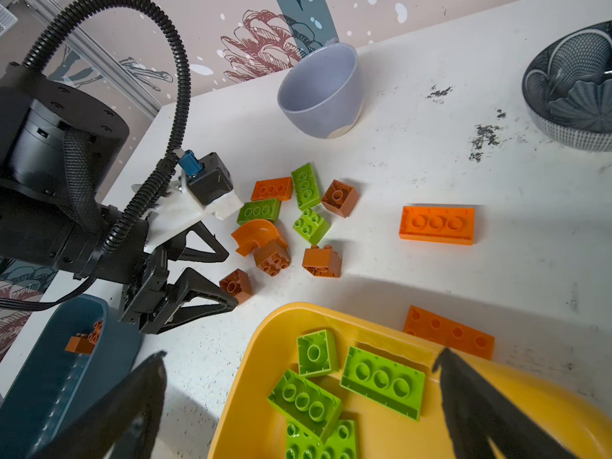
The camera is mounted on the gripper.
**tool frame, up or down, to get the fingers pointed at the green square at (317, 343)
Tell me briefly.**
Shift down.

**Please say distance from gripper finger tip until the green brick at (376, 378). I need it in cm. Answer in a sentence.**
The gap between the jaw tips and the green brick at (376, 378) is about 17.1cm.

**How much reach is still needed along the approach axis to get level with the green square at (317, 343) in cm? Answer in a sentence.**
Only counting the approach direction, the green square at (317, 343) is forward of the fingertip plane by 11.8cm.

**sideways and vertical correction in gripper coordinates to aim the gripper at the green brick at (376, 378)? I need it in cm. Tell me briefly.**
Move 6.3cm to the right and 13.5cm down.

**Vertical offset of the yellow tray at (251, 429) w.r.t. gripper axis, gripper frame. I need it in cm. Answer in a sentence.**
In the wrist camera image, the vertical offset of the yellow tray at (251, 429) from the gripper's pointing line is 17.9cm down.

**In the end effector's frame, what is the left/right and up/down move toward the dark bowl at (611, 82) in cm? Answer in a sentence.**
The alignment correction needed for the dark bowl at (611, 82) in the gripper's own frame is 27.2cm to the right and 7.1cm up.

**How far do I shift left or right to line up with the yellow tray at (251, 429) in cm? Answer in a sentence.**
The lateral shift required before the jaws line up with the yellow tray at (251, 429) is 4.4cm to the left.

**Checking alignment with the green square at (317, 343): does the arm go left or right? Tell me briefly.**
The green square at (317, 343) lies to the gripper's right.

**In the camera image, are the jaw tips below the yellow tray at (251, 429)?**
No.

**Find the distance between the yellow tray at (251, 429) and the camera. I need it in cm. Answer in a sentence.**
The distance between the lens and the yellow tray at (251, 429) is 23.8cm.

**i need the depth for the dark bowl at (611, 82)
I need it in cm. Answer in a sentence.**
Measured from the camera, the dark bowl at (611, 82) is 24.1cm away.

